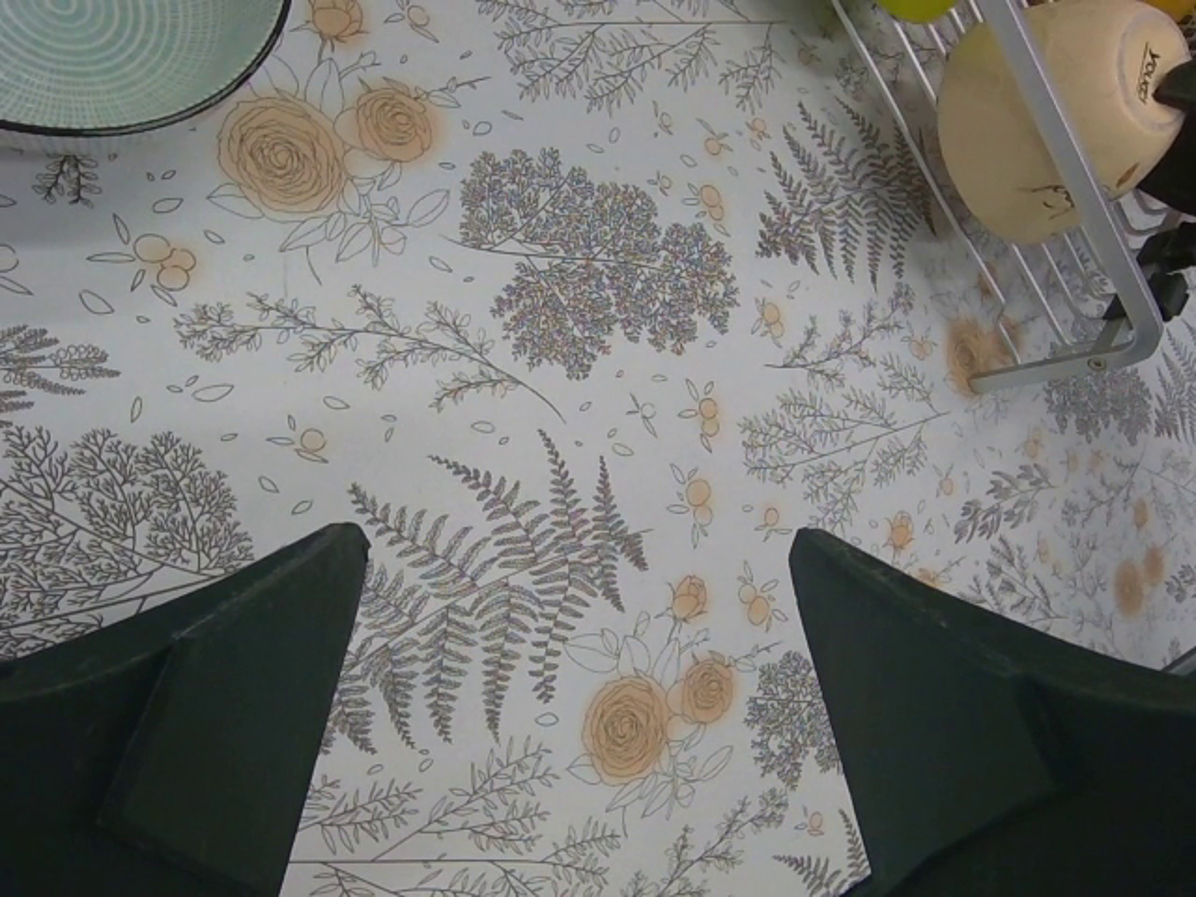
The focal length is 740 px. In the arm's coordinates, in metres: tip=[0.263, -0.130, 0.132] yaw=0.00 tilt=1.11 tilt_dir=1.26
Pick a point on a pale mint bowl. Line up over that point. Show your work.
Pale mint bowl: at (98, 73)
Going straight down, the gripper lands at: (403, 549)
Gap right in the picture ≈ -0.097 m
Gap up in the picture ≈ 0.127 m
Picture right, in the arm's axes = (cos(yaw), sin(yaw)) = (cos(0.00), sin(0.00)) = (1.000, 0.000)
Picture up, in the arm's axes = (-sin(yaw), cos(yaw)) = (0.000, 1.000)
Move = gap right · picture right + gap up · picture up = -0.097 · (1.000, 0.000) + 0.127 · (0.000, 1.000) = (-0.097, 0.127) m
New position = tip + move = (0.263, -0.130) + (-0.097, 0.127) = (0.166, -0.003) m
Distance to move = √((-0.097)² + 0.127²) = 0.160 m
Lined up already (within 0.02 m)? 0.160 ≥ 0.02, so no
